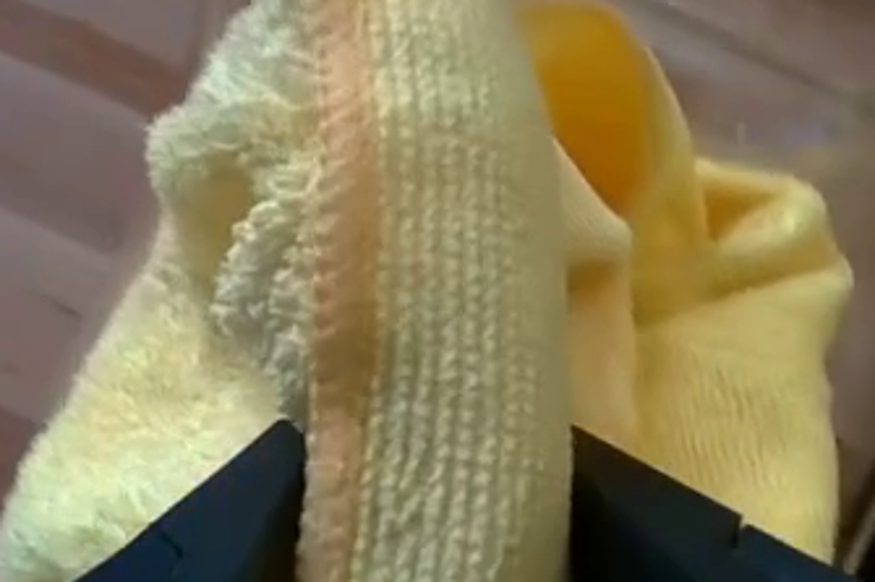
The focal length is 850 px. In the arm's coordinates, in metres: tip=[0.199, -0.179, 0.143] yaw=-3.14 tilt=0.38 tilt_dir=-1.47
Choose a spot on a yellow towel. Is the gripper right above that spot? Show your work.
Yellow towel: at (413, 259)
Where the gripper would land: (432, 455)
Offset right in the picture ~ -0.003 m
Offset up in the picture ~ 0.023 m
Picture right, in the arm's axes = (cos(yaw), sin(yaw)) = (cos(-3.14), sin(-3.14)) = (-1.000, -0.002)
Picture up, in the arm's axes = (-sin(yaw), cos(yaw)) = (0.002, -1.000)
Move = offset right * picture right + offset up * picture up = -0.003 * (-1.000, -0.002) + 0.023 * (0.002, -1.000) = (0.003, -0.023) m
Goal = tip + move = (0.199, -0.179) + (0.003, -0.023) = (0.202, -0.202) m
Distance to move = sqrt(0.003**2 + (-0.023)**2) = 0.023 m
Lined up (within 0.02 m)? 0.023 >= 0.02, so no
